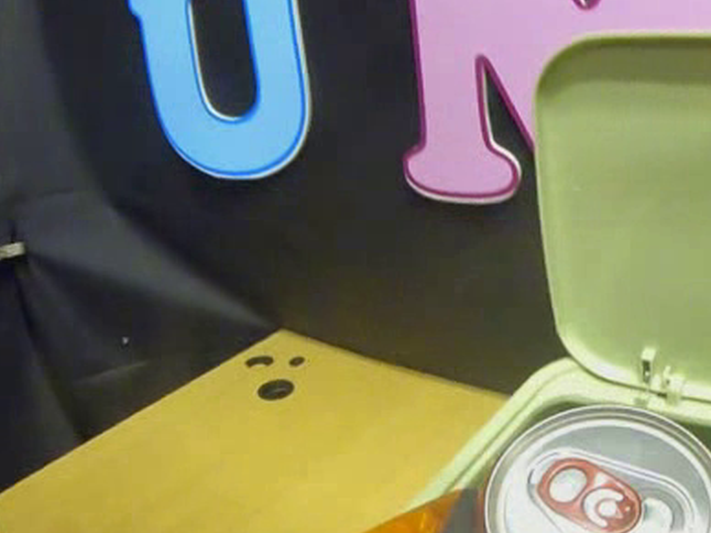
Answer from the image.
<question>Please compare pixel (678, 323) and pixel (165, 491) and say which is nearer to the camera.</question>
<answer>Should be pixel (678, 323).</answer>
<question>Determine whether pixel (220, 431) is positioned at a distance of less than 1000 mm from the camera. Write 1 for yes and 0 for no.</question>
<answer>1</answer>
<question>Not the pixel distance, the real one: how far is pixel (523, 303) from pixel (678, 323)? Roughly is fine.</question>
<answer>My estimate is 307 mm.</answer>
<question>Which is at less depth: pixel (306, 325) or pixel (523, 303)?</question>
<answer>Pixel (523, 303) is nearer.</answer>
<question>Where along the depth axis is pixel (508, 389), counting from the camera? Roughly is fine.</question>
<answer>Estimated at 655 mm.</answer>
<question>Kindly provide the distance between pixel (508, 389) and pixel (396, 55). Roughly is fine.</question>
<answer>My estimate is 432 mm.</answer>
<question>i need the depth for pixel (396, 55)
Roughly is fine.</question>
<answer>The camera is 472 mm from pixel (396, 55).</answer>
